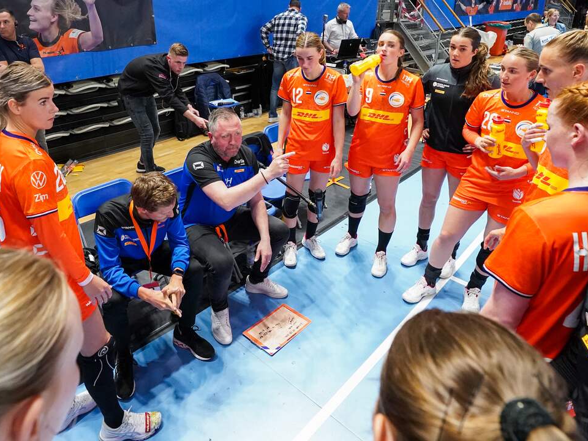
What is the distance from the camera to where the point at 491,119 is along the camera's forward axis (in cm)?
275

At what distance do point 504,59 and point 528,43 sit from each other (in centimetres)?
463

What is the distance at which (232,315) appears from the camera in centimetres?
333

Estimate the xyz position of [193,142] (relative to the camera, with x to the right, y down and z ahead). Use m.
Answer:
(-1.64, -1.29, 7.22)

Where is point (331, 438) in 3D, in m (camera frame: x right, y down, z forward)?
(0.21, 1.21, 2.35)

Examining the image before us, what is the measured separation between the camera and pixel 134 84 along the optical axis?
5.37 metres

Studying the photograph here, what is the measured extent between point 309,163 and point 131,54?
4.28 meters

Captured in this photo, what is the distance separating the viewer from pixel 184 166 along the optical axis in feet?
10.3

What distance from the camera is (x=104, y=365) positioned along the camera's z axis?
215 cm

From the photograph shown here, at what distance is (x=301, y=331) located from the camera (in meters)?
3.13

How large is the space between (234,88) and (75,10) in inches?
116

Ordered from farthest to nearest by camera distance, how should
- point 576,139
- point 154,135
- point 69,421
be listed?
point 154,135
point 69,421
point 576,139

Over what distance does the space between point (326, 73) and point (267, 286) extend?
182 centimetres

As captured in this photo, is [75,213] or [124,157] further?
[124,157]

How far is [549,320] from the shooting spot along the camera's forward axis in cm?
133

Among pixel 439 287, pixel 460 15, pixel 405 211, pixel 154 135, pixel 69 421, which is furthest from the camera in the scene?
pixel 460 15

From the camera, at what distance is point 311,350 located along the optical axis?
2.96 meters

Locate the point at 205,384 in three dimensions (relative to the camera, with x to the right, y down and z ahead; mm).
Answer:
(-548, 1032, 2728)

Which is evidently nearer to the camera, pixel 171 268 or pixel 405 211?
pixel 171 268

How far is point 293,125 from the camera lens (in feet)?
12.2

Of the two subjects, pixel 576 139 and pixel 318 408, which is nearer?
pixel 576 139

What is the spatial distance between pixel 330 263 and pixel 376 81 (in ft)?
5.40

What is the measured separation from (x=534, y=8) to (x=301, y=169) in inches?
843
